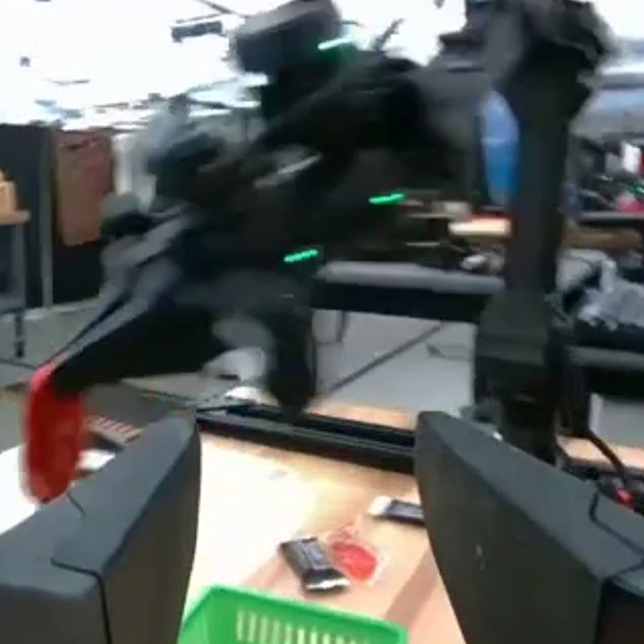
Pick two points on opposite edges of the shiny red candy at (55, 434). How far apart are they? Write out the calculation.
Physical span: about 2.9 cm
Opposite edges: (23, 434), (86, 434)
Apparent span = 86 - 23 = 63 px
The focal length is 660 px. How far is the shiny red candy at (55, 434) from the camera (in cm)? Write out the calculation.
Depth = focal length * physical span / apparent span = 660 * 2.9 / 63 = 30.4 cm
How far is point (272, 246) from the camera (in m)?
0.311
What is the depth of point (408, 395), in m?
3.621
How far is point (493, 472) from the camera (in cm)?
8.1
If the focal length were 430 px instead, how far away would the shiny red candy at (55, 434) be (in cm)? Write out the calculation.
Depth = focal length * physical span / apparent span = 430 * 2.9 / 63 = 19.8 cm
